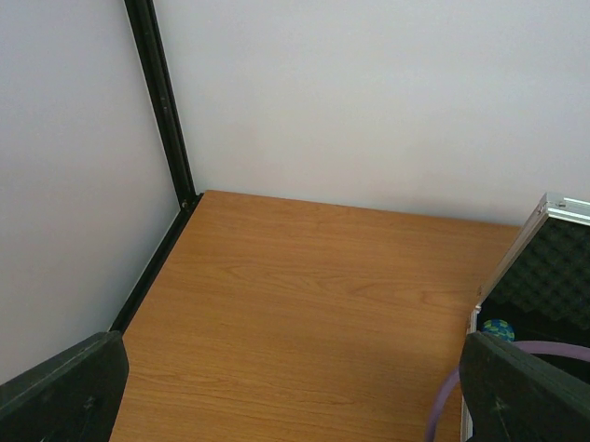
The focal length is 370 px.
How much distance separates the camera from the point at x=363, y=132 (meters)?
Approximately 0.613 m.

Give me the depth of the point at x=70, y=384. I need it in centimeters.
Approximately 7.2 cm.

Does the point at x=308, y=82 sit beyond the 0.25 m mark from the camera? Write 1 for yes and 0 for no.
1

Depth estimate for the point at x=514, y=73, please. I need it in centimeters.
Approximately 51.1 cm.

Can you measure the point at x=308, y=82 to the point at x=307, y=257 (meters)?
Approximately 0.282 m.

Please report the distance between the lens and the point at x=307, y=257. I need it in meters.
Approximately 0.618 m.

